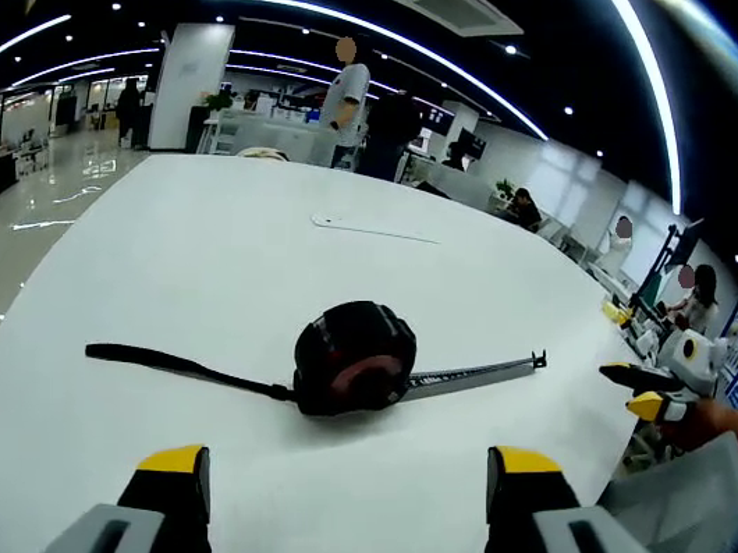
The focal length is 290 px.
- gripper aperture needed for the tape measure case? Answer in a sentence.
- The span of the tape measure case from edge to edge is 0.085 meters.
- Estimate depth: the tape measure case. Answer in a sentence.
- The distance between the camera and the tape measure case comes out to 0.178 meters.
